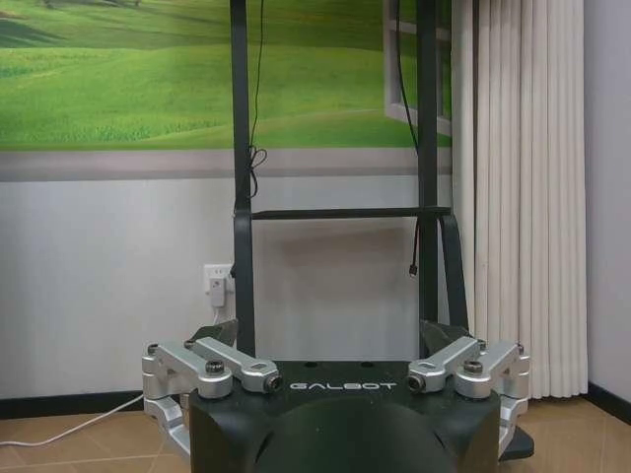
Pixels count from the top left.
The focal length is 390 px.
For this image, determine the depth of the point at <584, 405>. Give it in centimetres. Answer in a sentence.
Seen from the camera, the point at <584, 405> lies at a depth of 112.2 cm.
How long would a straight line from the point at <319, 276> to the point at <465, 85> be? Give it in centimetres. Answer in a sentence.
The Euclidean distance from the point at <319, 276> to the point at <465, 85> measures 68.1 cm.
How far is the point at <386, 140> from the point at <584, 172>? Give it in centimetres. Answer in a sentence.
The point at <584, 172> lies at a distance from the point at <386, 140> of about 56.6 cm.
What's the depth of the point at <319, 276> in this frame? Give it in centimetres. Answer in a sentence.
Relative to the camera, the point at <319, 276> sits at a depth of 118.3 cm.
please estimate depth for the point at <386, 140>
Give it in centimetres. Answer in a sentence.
The point at <386, 140> appears at a camera distance of 117.9 cm.
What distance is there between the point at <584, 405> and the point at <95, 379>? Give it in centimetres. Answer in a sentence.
The point at <584, 405> and the point at <95, 379> sit about 144.1 cm from each other.
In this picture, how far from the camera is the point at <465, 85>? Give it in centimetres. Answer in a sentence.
The camera's distance to the point at <465, 85> comes out to 105.7 cm.
